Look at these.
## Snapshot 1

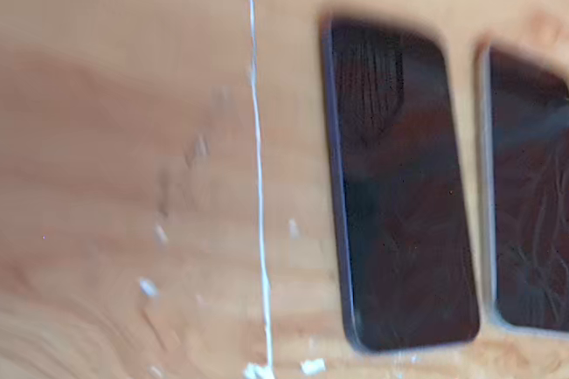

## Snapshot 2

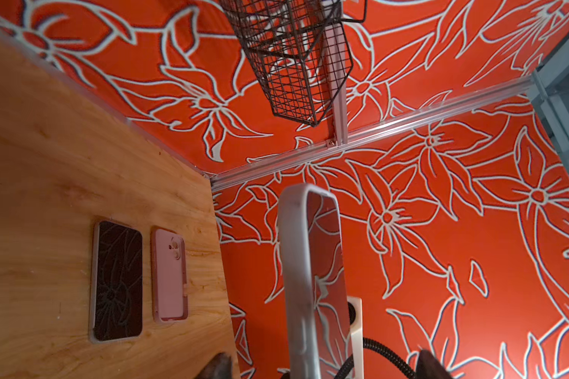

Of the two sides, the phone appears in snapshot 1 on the right.
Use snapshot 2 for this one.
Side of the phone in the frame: left.
